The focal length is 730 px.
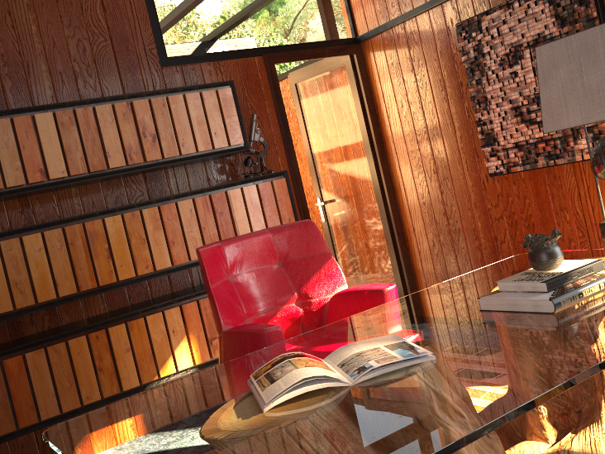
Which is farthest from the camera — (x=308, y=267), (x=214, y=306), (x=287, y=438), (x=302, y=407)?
(x=308, y=267)

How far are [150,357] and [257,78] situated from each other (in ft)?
5.81

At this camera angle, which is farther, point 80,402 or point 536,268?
point 80,402

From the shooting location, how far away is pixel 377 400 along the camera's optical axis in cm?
155

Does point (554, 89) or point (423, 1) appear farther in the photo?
point (423, 1)

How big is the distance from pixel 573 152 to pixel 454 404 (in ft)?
7.98

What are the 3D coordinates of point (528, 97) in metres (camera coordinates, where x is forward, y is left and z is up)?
(3.65, -1.15, 0.66)

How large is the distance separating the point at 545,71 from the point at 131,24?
8.41 ft

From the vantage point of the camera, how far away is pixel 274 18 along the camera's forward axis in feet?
14.9

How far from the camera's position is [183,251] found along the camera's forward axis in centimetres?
379

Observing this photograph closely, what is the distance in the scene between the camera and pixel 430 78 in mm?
4324

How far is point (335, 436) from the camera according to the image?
4.60ft

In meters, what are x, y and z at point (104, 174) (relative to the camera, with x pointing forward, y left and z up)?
(3.63, 0.96, 0.26)

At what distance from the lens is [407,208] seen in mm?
4801

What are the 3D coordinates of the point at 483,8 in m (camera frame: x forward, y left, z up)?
(3.84, -0.97, 1.17)

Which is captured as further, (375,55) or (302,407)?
(375,55)

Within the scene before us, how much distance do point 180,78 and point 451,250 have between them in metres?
1.93

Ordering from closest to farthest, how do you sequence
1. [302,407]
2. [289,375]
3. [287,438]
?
[287,438] → [302,407] → [289,375]

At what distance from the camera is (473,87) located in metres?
3.95

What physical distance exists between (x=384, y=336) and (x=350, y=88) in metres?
3.16

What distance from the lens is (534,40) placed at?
353cm

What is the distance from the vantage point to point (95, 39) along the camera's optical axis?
13.0ft

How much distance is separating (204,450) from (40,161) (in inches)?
91.6
